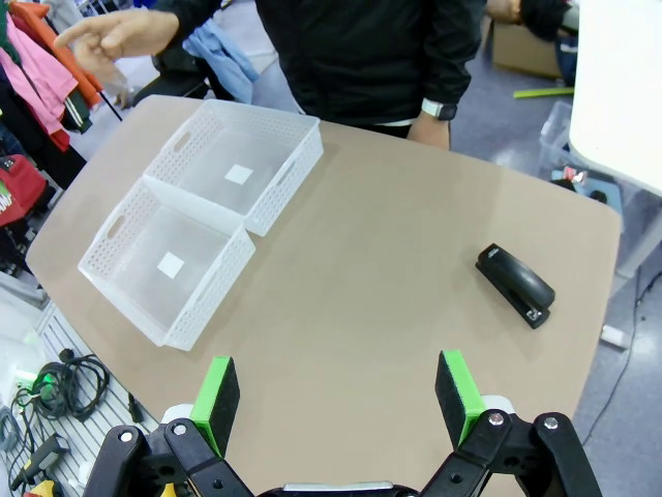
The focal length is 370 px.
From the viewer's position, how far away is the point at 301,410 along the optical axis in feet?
1.491

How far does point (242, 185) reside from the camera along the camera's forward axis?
66.2 centimetres

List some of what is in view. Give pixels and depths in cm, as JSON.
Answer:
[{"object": "baskets", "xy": [207, 301], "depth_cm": 52.2}, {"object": "stapler", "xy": [513, 285], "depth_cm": 41.7}]

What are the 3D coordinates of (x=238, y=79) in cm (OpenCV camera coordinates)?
(-56.3, -107.0, 206.6)

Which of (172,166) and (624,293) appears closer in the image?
(172,166)

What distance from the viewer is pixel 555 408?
1.223 ft

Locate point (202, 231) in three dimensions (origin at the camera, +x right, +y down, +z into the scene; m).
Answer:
(-0.226, -0.043, 0.633)

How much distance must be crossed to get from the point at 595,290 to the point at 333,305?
0.368 m

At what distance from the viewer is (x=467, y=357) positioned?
434mm

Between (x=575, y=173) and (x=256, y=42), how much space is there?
266.1 centimetres

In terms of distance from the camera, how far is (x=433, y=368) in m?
0.440

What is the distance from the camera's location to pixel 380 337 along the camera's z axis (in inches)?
18.75

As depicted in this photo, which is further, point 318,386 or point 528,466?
point 318,386

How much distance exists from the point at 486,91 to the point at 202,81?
1658 mm

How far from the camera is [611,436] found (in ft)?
3.227

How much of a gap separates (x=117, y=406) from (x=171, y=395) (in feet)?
0.945

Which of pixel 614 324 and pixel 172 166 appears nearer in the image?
pixel 172 166

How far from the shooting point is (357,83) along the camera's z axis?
2.137ft
